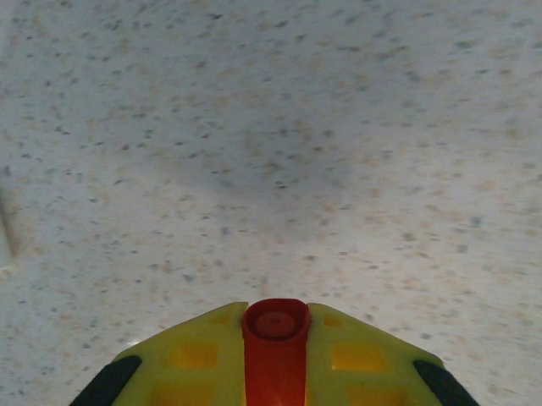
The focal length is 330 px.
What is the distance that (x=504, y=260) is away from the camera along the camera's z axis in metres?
0.131

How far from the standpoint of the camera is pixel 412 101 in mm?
122

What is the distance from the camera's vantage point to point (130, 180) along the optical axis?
0.130 meters

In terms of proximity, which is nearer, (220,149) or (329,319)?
(329,319)

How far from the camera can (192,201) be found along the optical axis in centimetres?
13.1

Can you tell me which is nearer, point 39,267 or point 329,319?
point 329,319

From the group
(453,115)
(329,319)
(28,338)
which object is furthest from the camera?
(28,338)

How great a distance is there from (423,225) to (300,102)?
0.068 m

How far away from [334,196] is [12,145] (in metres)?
0.129

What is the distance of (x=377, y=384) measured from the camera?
0.184 feet

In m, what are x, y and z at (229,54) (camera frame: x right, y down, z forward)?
(-0.015, -0.054, 0.121)

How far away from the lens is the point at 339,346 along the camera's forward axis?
6.9 cm

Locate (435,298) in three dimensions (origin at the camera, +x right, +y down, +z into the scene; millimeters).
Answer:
(68, 39, 135)

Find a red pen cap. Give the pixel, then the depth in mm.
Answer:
(275, 325), 83 mm

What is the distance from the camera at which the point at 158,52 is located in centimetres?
12.1

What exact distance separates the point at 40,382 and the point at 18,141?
0.107 metres

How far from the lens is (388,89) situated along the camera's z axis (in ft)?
0.397

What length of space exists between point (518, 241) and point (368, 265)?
60mm
